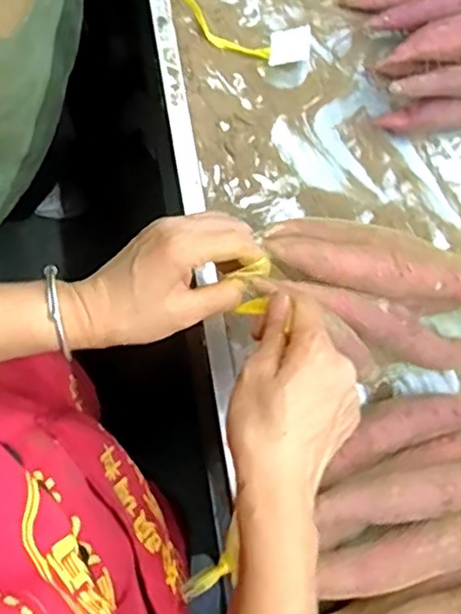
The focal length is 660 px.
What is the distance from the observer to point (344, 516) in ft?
1.778

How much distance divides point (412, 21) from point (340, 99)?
0.101 m

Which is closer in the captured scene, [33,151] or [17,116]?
[17,116]

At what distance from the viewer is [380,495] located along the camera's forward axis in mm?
547

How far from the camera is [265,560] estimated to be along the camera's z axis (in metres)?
0.375

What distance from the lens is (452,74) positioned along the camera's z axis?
608mm

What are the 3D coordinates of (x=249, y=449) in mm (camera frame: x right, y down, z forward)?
(9, 78, 390)

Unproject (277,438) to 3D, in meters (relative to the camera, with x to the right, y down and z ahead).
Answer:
(0.025, 0.072, 0.394)

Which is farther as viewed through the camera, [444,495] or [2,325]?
[444,495]

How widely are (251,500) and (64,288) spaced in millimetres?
179

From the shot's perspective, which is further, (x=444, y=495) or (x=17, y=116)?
(x=17, y=116)

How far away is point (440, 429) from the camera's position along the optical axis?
59.7cm

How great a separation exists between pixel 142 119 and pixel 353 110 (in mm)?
773

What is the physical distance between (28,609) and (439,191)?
538 millimetres

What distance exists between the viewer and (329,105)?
2.133 feet

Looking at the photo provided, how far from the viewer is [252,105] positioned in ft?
2.099

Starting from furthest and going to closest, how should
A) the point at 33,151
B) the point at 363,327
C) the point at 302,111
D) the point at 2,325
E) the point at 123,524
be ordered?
the point at 33,151 → the point at 302,111 → the point at 363,327 → the point at 123,524 → the point at 2,325

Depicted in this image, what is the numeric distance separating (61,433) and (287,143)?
0.346 m

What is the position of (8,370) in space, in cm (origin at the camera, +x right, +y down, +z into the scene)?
(-17.8, 4.9, 52.9)

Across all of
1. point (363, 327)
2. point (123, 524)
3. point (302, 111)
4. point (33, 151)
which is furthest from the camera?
point (33, 151)

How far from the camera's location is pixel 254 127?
0.639m

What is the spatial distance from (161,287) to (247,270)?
65mm

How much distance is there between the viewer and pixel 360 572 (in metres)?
0.535
